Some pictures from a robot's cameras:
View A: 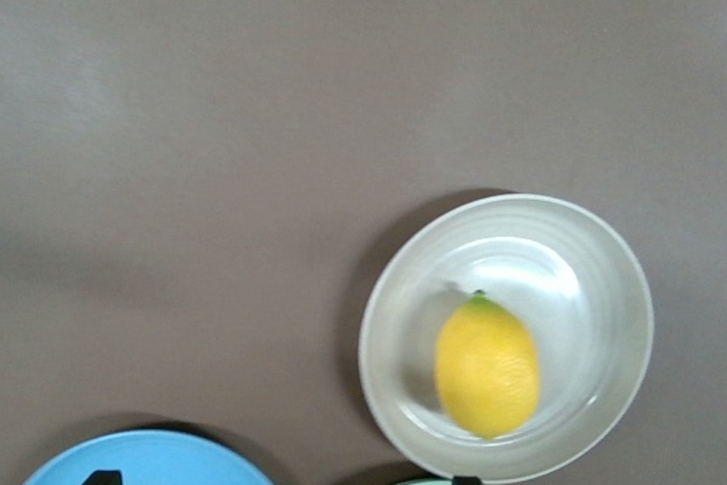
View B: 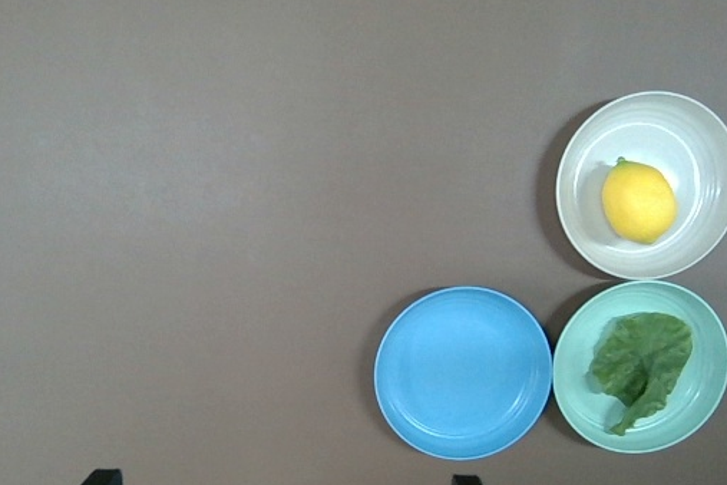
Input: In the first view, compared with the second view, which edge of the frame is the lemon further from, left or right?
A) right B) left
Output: A) right
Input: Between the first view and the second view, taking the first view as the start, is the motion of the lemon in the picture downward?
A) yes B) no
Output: B) no
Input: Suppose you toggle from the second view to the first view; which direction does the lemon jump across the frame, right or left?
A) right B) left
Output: B) left
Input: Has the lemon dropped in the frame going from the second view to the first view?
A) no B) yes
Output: B) yes
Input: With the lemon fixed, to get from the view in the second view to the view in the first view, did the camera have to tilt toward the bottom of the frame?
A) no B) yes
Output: A) no
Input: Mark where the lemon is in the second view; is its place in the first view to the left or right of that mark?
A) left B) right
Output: A) left
